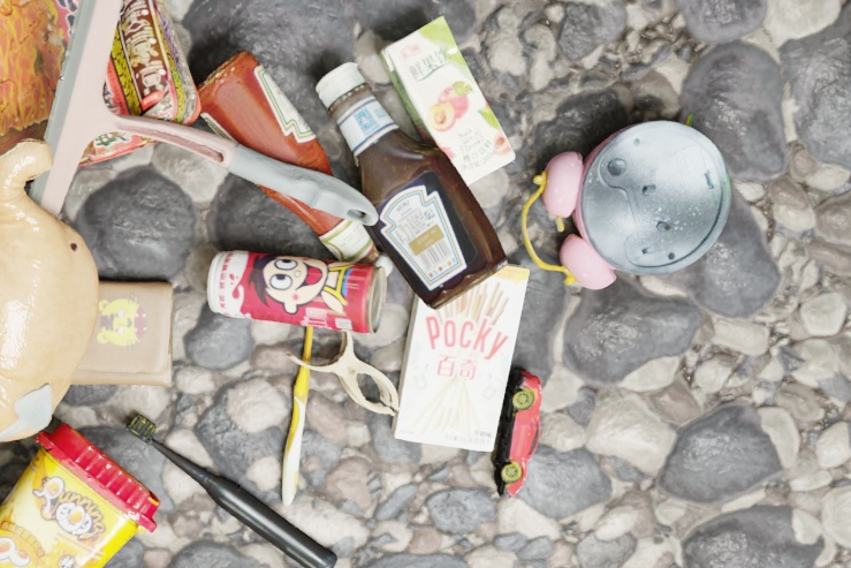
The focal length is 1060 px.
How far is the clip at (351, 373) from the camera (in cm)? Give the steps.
Opposite edges: (293, 355), (385, 414)
Actual size across the line of sight ≈ 8.9 cm
Size in the image = √((385 − 293)² + (414 − 355)²) = 109 px
Depth = focal length × actual size ÷ size in the image = 1060 × 8.9 ÷ 109 = 86.6 cm
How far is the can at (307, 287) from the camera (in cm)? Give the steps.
Opposite edges: (207, 280), (385, 302)
Actual size across the line of sight ≈ 14.1 cm
Size in the image = √((385 − 207)² + (302 − 280)²) = 179 px
Depth = focal length × actual size ÷ size in the image = 1060 × 14.1 ÷ 179 = 83.5 cm
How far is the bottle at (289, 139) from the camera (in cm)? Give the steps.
Opposite edges: (214, 70), (373, 261)
Actual size across the line of sight ≈ 19.4 cm
Size in the image = √((373 − 214)² + (261 − 70)²) = 249 px
Depth = focal length × actual size ÷ size in the image = 1060 × 19.4 ÷ 249 = 82.6 cm
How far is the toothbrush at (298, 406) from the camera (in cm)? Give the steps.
Opposite edges: (307, 326), (285, 506)
Actual size across the line of sight ≈ 15.1 cm
Size in the image = √((307 − 285)² + (506 − 326)²) = 181 px
Depth = focal length × actual size ÷ size in the image = 1060 × 15.1 ÷ 181 = 88.4 cm
